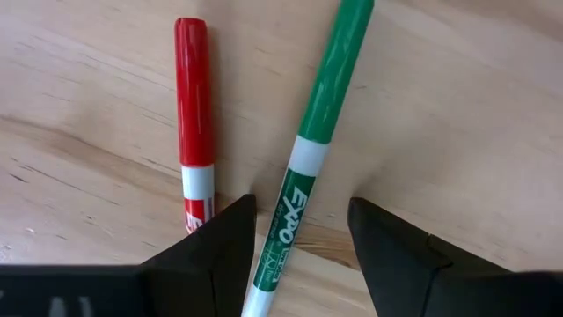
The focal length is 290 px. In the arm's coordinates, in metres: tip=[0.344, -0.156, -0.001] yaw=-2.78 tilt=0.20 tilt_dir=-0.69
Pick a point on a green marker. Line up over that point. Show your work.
Green marker: pixel (307, 151)
Where the gripper would land: (309, 210)
Gap right in the image: about -0.001 m
Gap up in the image: about 0.026 m
Image right, in the arm's axes = (cos(yaw), sin(yaw)) = (cos(-2.78), sin(-2.78)) = (-0.935, -0.354)
Image up, in the arm's axes = (-sin(yaw), cos(yaw)) = (0.354, -0.935)
Move = gap right * image right + gap up * image up = -0.001 * (-0.935, -0.354) + 0.026 * (0.354, -0.935) = (0.010, -0.024) m
Goal = tip + move = (0.344, -0.156) + (0.010, -0.024) = (0.354, -0.180) m
Length of the move = sqrt(0.010^2 + (-0.024)^2) = 0.026 m
Lined up before moving (within 0.02 m)? 0.026 >= 0.02, so no
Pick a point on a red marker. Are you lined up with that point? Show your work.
Red marker: pixel (194, 97)
Where the gripper would land: (309, 210)
Gap right in the image: about -0.035 m
Gap up in the image: about 0.042 m
Image right, in the arm's axes = (cos(yaw), sin(yaw)) = (cos(-2.78), sin(-2.78)) = (-0.935, -0.354)
Image up, in the arm's axes = (-sin(yaw), cos(yaw)) = (0.354, -0.935)
Move = gap right * image right + gap up * image up = -0.035 * (-0.935, -0.354) + 0.042 * (0.354, -0.935) = (0.048, -0.027) m
Goal = tip + move = (0.344, -0.156) + (0.048, -0.027) = (0.392, -0.183) m
Length of the move = sqrt(0.048^2 + (-0.027)^2) = 0.055 m
Lined up (within 0.02 m)? 0.055 >= 0.02, so no
